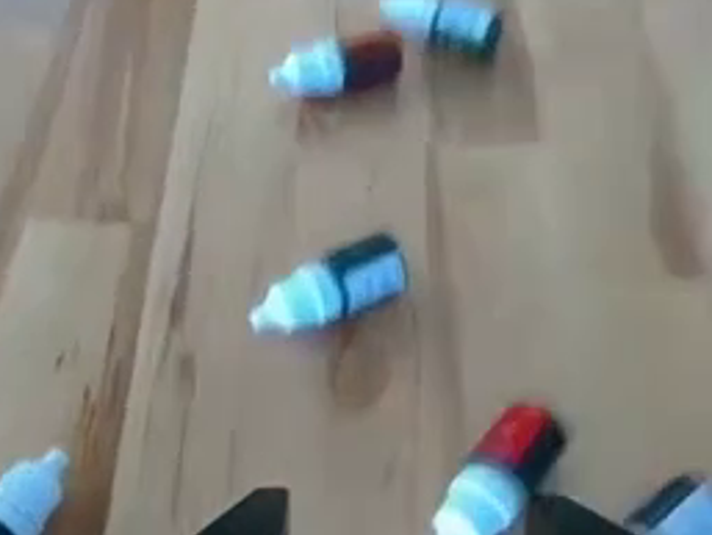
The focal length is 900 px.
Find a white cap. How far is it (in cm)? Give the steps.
Position in the image: (23, 494)
Edge pixels: (2, 523), (60, 449)
Apparent span = √((60 − 2)² + (523 − 449)²) = 94 px
Real span ≈ 2.5 cm
Distance from the camera = focal length × real span / apparent span = 900 × 2.5 / 94 = 23.9 cm
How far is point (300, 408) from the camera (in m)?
0.256
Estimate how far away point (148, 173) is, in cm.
31.1
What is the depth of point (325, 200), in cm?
30.4
